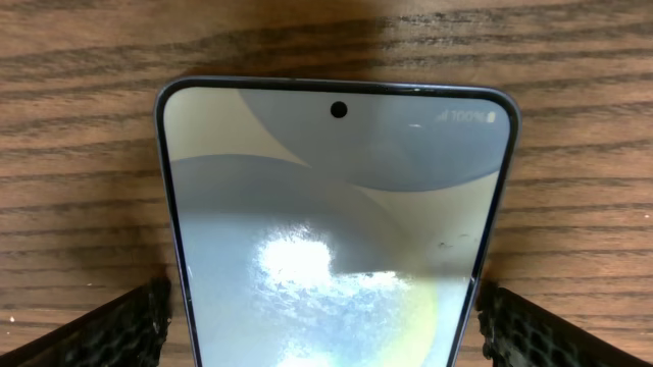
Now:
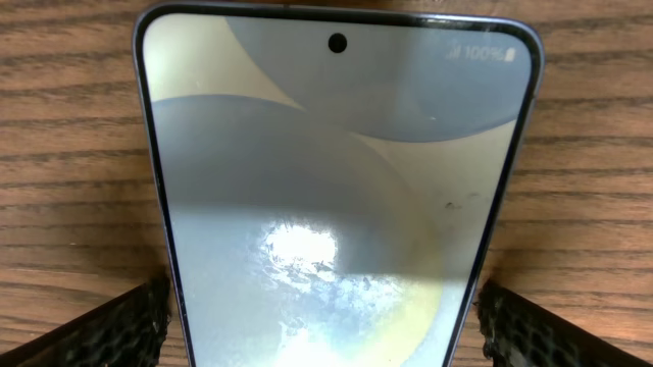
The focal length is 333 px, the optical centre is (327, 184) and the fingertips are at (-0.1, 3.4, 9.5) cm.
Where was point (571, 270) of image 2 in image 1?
[556, 296]
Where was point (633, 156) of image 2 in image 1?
[605, 194]
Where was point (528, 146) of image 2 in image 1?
[511, 187]
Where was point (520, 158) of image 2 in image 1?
[506, 199]
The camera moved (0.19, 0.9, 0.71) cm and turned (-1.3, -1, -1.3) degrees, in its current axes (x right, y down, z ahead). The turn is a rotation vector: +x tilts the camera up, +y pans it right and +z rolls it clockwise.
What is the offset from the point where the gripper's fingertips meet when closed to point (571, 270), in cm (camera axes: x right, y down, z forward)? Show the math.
In image 1: (556, 296)
Lens distortion: small
Corrected for the turn = (556, 296) rotated by (1.3, 1, 1.3) degrees = (560, 294)
Shift in y = 294 - 270 = 24 px
Pixels from centre = 294 - 184 = 110 px
Depth = (focal length × move down - pixels from centre × move ahead) / shift = (333 × 0.9 - 110 × 0.71) / 24 = (299.7 - 78.1) / 24 = 221.6 / 24 = 9.2 cm
Right of the camera = (x - centre x) × depth / focal length = (571 - 327) × 9.2 / 333 = 6.7 cm
Down from the camera = (y - centre y) × depth / focal length = (270 - 184) × 9.2 / 333 = 2.4 cm
From the fingertips = (right, down, depth) - fingertips = (6.7, 2.4, 9.2) - (-0.1, 3.4, 9.5) = (6.8, -1.0, -0.3) cm
If I closed now, would that point be between the fingertips? no
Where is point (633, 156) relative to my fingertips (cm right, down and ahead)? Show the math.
In image 1: (605, 194)
Lens distortion: small
Corrected for the turn = (605, 194) rotated by (1.3, 1, 1.3) degrees = (615, 193)
Shift in y = 193 - 156 = 37 px
Pixels from centre = 193 - 184 = 9 px
Depth = (focal length × move down - pixels from centre × move ahead) / shift = (333 × 0.9 - 9 × 0.71) / 37 = (299.7 - 6.39) / 37 = 293.31 / 37 = 7.9 cm
Right of the camera = (x - centre x) × depth / focal length = (633 - 327) × 7.9 / 333 = 7.3 cm
Down from the camera = (y - centre y) × depth / focal length = (156 - 184) × 7.9 / 333 = -0.7 cm
From the fingertips = (right, down, depth) - fingertips = (7.3, -0.7, 7.9) - (-0.1, 3.4, 9.5) = (7.4, -4.1, -1.6) cm
If I closed now, would that point be between the fingertips? no
